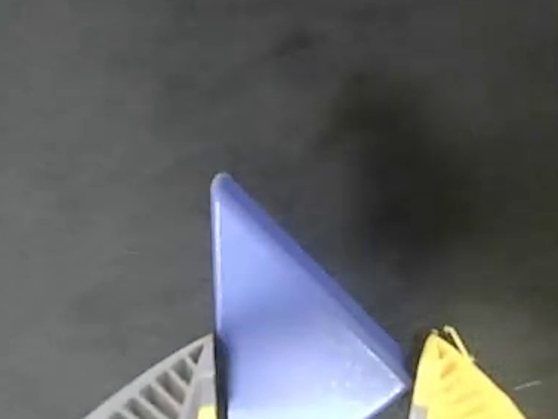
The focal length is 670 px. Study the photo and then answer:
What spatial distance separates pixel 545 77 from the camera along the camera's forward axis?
119 mm

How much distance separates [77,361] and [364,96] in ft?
0.305

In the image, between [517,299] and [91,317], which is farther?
[91,317]

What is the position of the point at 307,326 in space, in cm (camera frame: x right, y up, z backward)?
(0.5, -2.0, -11.7)

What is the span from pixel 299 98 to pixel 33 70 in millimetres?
58

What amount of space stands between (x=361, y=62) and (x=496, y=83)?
0.95 inches

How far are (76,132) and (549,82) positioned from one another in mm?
94

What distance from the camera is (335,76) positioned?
128 mm

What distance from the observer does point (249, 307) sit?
118 mm

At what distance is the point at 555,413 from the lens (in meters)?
0.133

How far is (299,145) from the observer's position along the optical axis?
13.3 centimetres

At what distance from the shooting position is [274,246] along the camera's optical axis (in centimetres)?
11.3

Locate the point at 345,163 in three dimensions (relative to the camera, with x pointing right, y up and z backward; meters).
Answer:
(0.013, 0.009, -0.132)

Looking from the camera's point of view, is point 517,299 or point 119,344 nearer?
point 517,299

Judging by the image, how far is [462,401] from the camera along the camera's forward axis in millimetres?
108

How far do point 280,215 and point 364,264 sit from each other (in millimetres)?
20

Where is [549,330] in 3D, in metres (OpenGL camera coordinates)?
(0.052, -0.023, -0.129)

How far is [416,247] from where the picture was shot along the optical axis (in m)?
0.132

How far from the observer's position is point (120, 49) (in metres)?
0.138

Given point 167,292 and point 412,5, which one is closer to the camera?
point 412,5

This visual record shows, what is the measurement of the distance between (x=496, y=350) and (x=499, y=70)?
0.054 metres
